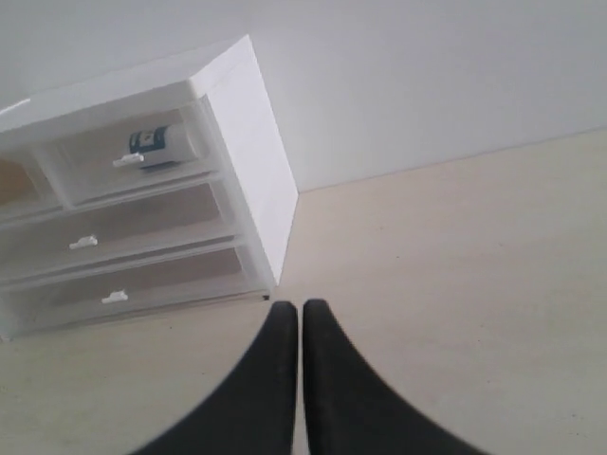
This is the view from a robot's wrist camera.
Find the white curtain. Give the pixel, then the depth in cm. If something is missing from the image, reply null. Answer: null
At what distance from the camera does the bottle appear? Answer in cm. Leave out the unit. If something is missing from the image, reply null. Answer: 44
